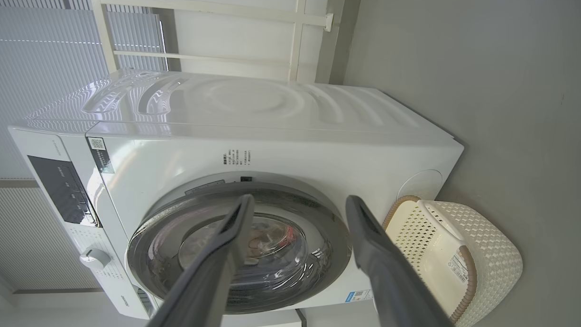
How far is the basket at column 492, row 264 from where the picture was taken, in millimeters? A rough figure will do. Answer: Around 324 mm
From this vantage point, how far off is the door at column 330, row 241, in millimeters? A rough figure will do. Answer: Around 463 mm
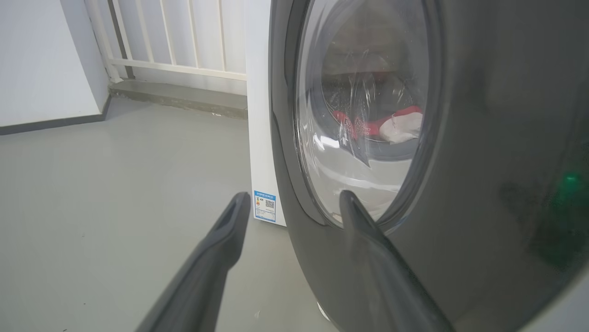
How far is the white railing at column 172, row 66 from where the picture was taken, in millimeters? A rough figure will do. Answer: Around 1316 mm
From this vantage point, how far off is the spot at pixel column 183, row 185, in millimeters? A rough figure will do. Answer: Around 838 mm
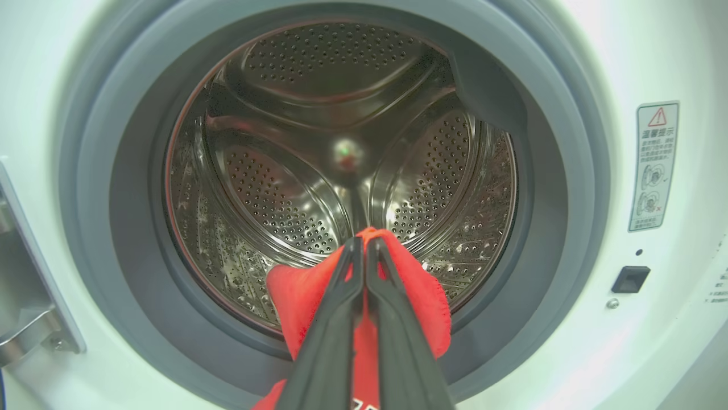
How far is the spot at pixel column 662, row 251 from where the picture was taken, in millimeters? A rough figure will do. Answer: Around 143 mm
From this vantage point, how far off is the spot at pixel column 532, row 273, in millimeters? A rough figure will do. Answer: Around 174 mm
